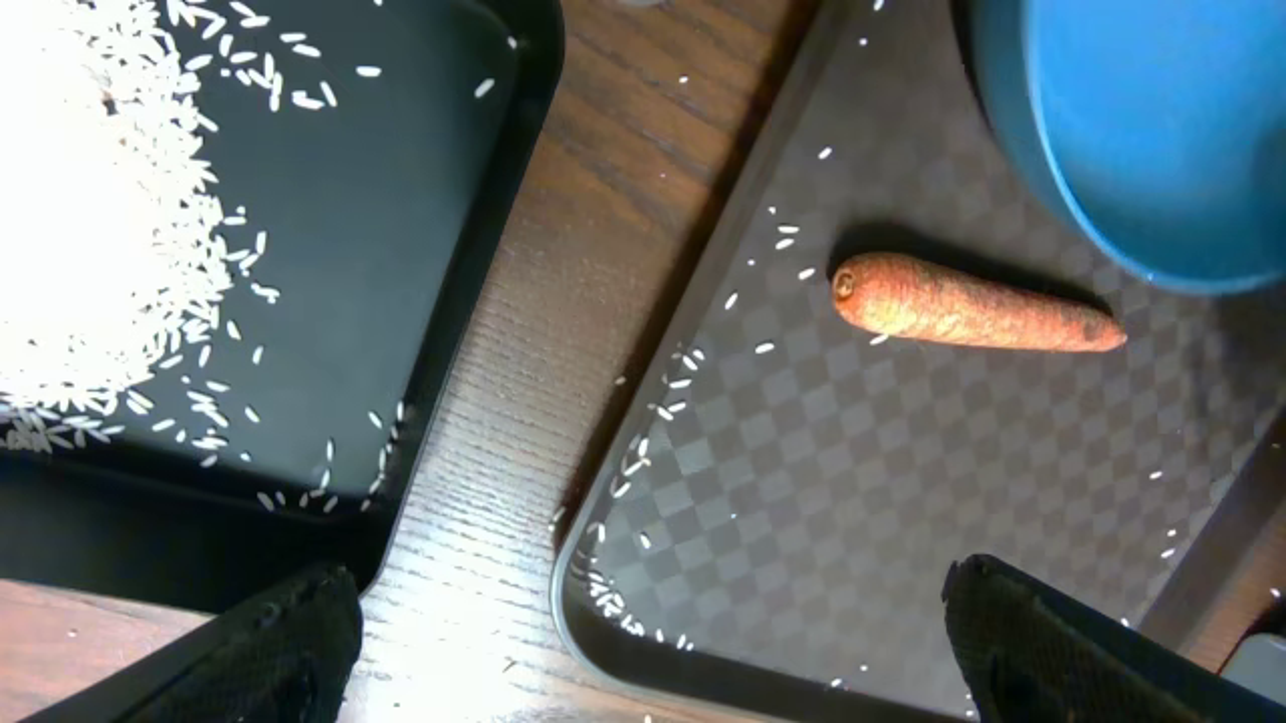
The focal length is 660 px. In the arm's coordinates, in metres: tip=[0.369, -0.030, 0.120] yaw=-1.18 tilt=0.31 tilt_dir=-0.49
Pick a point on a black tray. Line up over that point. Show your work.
Black tray: at (859, 458)
Where the gripper would land: (552, 366)
Error right in the image ≈ 0.115 m
Error up in the image ≈ -0.041 m
Image right, in the arm's axes = (cos(yaw), sin(yaw)) = (cos(-1.18), sin(-1.18)) = (0.381, -0.925)
Image up, in the arm's axes = (-sin(yaw), cos(yaw)) = (0.925, 0.381)
Move = error right × image right + error up × image up = 0.115 × (0.381, -0.925) + (-0.041) × (0.925, 0.381) = (0.006, -0.122) m
Goal = tip + move = (0.369, -0.030) + (0.006, -0.122) = (0.375, -0.152) m
Distance to move = √(0.006² + (-0.122)²) = 0.122 m
Lined up to begin with (within 0.02 m)? 0.122 ≥ 0.02, so no
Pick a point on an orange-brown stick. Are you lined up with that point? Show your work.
Orange-brown stick: at (905, 298)
Where the gripper would land: (552, 366)
Error right in the image ≈ 0.108 m
Error up in the image ≈ 0.025 m
Image right, in the arm's axes = (cos(yaw), sin(yaw)) = (cos(-1.18), sin(-1.18)) = (0.381, -0.925)
Image up, in the arm's axes = (-sin(yaw), cos(yaw)) = (0.925, 0.381)
Move = error right × image right + error up × image up = 0.108 × (0.381, -0.925) + 0.025 × (0.925, 0.381) = (0.064, -0.090) m
Goal = tip + move = (0.369, -0.030) + (0.064, -0.090) = (0.433, -0.120) m
Distance to move = √(0.064² + (-0.090)²) = 0.110 m
Lined up (within 0.02 m)? 0.110 ≥ 0.02, so no
